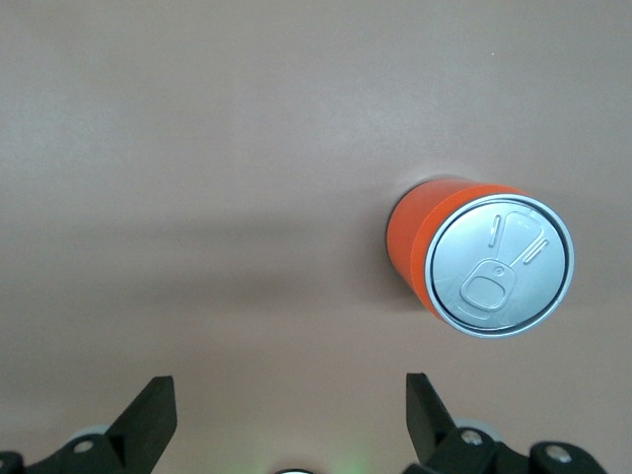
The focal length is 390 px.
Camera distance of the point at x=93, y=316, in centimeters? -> 66.8 centimeters
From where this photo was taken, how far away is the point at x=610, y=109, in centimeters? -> 58.3 centimeters
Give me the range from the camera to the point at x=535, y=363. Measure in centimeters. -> 66.4 centimeters
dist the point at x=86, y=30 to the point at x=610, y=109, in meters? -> 0.794 meters
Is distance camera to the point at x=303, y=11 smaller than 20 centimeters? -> no
